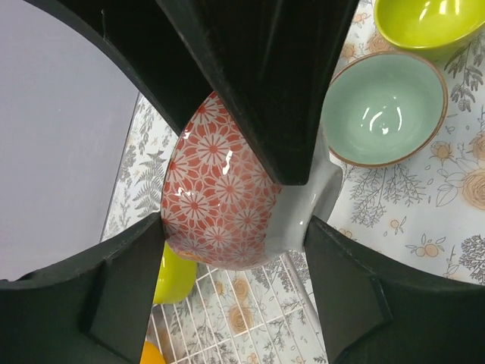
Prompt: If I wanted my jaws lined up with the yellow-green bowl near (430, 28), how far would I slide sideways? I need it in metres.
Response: 0.208 metres right

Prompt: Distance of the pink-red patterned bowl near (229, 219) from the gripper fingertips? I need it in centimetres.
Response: 2.3 centimetres

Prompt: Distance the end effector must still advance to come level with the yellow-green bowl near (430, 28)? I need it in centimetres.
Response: 25.0 centimetres

